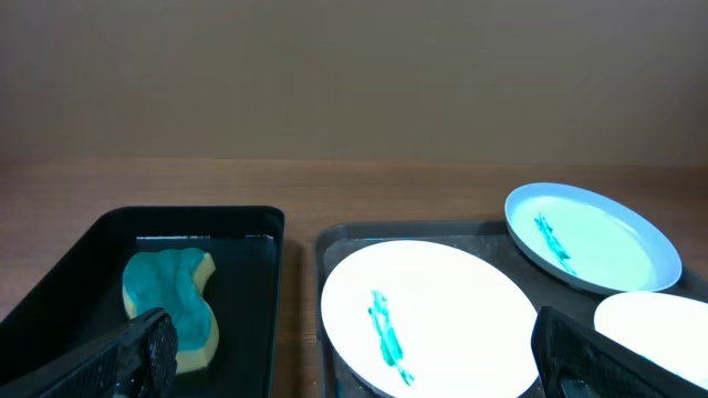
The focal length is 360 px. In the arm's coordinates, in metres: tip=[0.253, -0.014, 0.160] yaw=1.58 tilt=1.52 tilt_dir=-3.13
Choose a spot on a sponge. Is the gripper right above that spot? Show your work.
Sponge: pixel (166, 275)
Where the gripper would land: below the image
Gap right in the image ≈ -0.151 m
Gap up in the image ≈ 0.163 m
Image right, in the arm's axes = (cos(yaw), sin(yaw)) = (cos(1.58), sin(1.58)) = (-0.009, 1.000)
Image up, in the arm's axes = (-sin(yaw), cos(yaw)) = (-1.000, -0.009)
Move = gap right · image right + gap up · image up = -0.151 · (-0.009, 1.000) + 0.163 · (-1.000, -0.009) = (-0.162, -0.152) m
Target = tip + move = (0.253, -0.014) + (-0.162, -0.152) = (0.091, -0.166) m
Length of the move = √((-0.162)² + (-0.152)²) = 0.222 m
Lined up (within 0.02 m)? 0.222 ≥ 0.02, so no
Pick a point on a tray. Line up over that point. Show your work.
Tray: pixel (70, 310)
Where the gripper would land: below the image
Gap right in the image ≈ -0.228 m
Gap up in the image ≈ 0.146 m
Image right, in the arm's axes = (cos(yaw), sin(yaw)) = (cos(1.58), sin(1.58)) = (-0.009, 1.000)
Image up, in the arm's axes = (-sin(yaw), cos(yaw)) = (-1.000, -0.009)
Move = gap right · image right + gap up · image up = -0.228 · (-0.009, 1.000) + 0.146 · (-1.000, -0.009) = (-0.144, -0.229) m
Target = tip + move = (0.253, -0.014) + (-0.144, -0.229) = (0.109, -0.243) m
Length of the move = √((-0.144)² + (-0.229)²) = 0.271 m
Lined up to begin with (within 0.02 m)? 0.271 ≥ 0.02, so no
